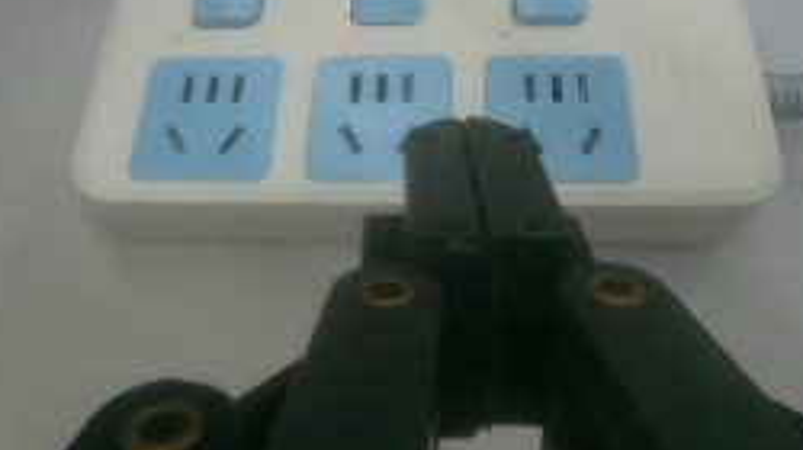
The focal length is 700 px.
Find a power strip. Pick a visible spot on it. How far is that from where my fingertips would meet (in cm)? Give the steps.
Where the fingertips would meet: at (455, 169), depth ≈ 11.2 cm
Power strip: at (274, 65), depth ≈ 17.5 cm
Ahead = object depth − fingertip depth = 17.5 − 11.2 = 6.3 cm
Right of the fingertips ≈ -4.0 cm
Down from the fingertips ≈ -2.2 cm
Distance = √(ahead² + right² + down²) = √(6.3² + (-4.0)² + (-2.2)²) = 7.8 cm
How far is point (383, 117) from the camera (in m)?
0.167
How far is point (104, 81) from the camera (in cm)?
17.6
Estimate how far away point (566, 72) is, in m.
0.170
